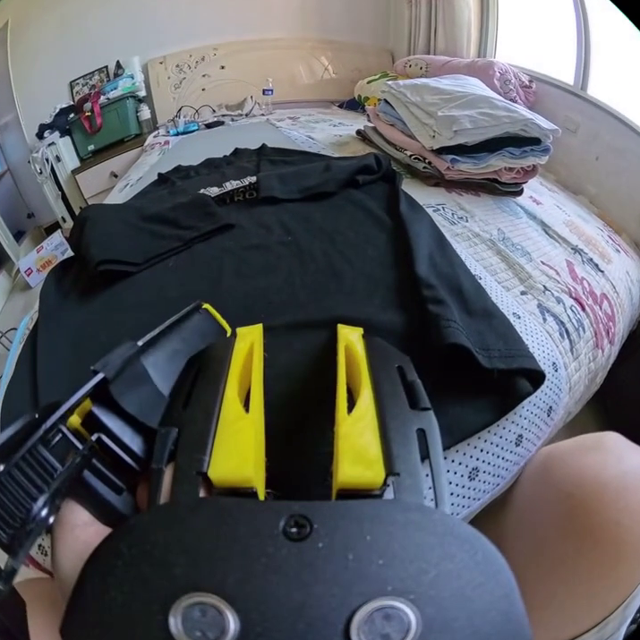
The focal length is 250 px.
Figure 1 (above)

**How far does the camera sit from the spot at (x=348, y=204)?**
Roughly 32.9 centimetres.

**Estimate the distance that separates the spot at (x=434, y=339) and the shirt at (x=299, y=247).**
Roughly 16.6 centimetres.

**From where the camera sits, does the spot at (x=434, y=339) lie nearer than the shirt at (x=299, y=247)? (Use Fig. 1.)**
Yes.

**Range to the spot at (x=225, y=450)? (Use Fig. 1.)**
Roughly 6.2 centimetres.

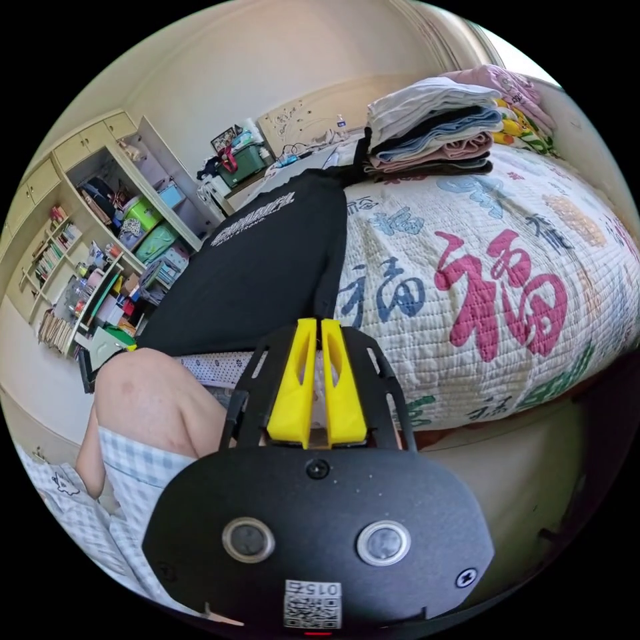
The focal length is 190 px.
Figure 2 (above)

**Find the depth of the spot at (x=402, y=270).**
Roughly 19.0 centimetres.

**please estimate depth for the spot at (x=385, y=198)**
Roughly 29.4 centimetres.

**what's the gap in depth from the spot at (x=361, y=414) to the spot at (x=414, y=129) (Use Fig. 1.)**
Roughly 37.6 centimetres.

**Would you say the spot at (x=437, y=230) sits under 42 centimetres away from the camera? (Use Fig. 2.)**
Yes.

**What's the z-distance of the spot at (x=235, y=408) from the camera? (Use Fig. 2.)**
Roughly 6.6 centimetres.

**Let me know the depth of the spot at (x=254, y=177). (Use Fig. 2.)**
Roughly 143.5 centimetres.

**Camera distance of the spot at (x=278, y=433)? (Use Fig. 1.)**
Roughly 14.0 centimetres.

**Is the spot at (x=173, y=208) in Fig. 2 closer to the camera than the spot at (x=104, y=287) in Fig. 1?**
No.

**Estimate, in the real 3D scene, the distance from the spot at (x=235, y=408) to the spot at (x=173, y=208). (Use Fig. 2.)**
Roughly 301.1 centimetres.

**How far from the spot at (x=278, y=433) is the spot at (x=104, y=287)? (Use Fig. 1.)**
Roughly 26.3 centimetres.

